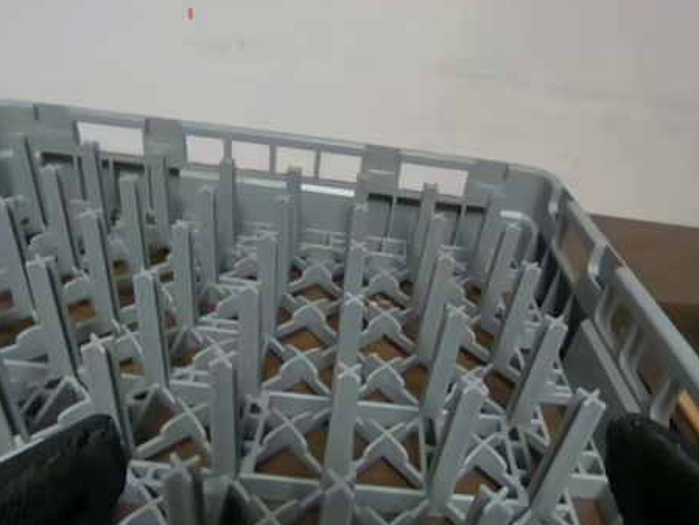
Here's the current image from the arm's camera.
Report the depth value at point [593, 112].
a: 814 millimeters
b: 388 millimeters
c: 562 millimeters
c: 562 millimeters
Report the depth value at point [55, 415].
a: 272 millimeters
b: 125 millimeters
a: 272 millimeters
Given point [570, 172] and point [570, 365], return the one closer to the camera.
a: point [570, 172]
b: point [570, 365]
b: point [570, 365]
Checking: how far is point [389, 242] from my camera right now?
a: 464 millimeters
b: 214 millimeters
a: 464 millimeters
How far from the camera would you say point [302, 432] is?
a: 173 millimeters
b: 279 millimeters
c: 107 millimeters
d: 66 millimeters
b: 279 millimeters
Tell me the distance from the camera to point [614, 80].
a: 1176 millimeters
b: 5492 millimeters
c: 2542 millimeters
d: 544 millimeters
d: 544 millimeters
I need the actual distance from point [302, 432] to point [55, 415], not the on-screen one.
a: 57 millimeters
b: 133 millimeters
c: 87 millimeters
b: 133 millimeters
